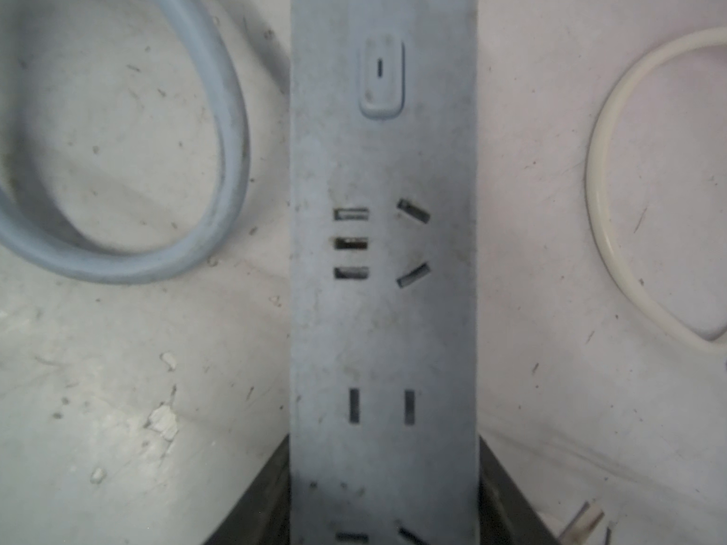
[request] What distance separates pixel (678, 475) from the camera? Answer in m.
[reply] 0.144
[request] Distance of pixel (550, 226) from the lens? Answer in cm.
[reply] 12.5
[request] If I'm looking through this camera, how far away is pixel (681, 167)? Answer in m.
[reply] 0.145
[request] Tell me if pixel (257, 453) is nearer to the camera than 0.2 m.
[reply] yes
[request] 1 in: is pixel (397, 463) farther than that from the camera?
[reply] yes
